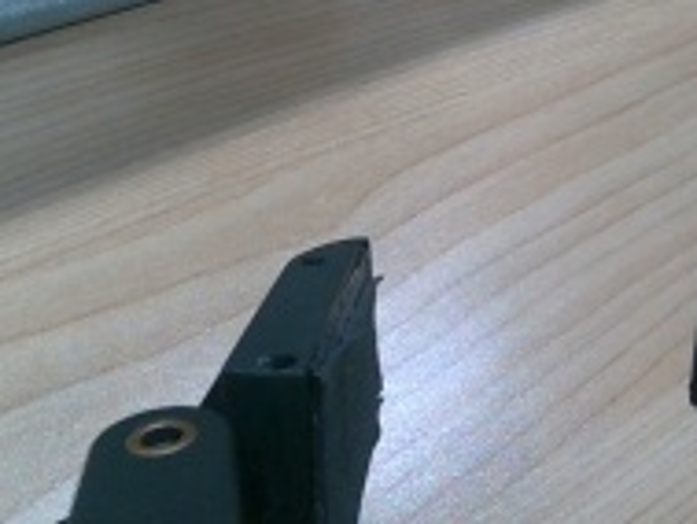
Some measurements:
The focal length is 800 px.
Between point <105, 178> and point <378, 455>, which is nearer the lens? Tell me briefly.
Answer:
The closer one is point <378, 455>.
At what distance from the camera does point <193, 234> appear? Answer in metres. No need to be exact. Tell me briefly.
Answer:
Maybe 0.17m.
Quick one: depth of point <473, 285>? Answer in metres. No need to be exact. Tell me briefly.
Answer:
0.17m, roughly.
Of point <223, 42> and point <381, 492>, which one is farther from the camera? Tell me briefly.
Answer:
The farther one is point <223, 42>.
Now find how far point <370, 105> is from point <381, 492>. Answer in metres. No need to be exact. Tell me briefly.
Answer:
Roughly 0.09m in a straight line.
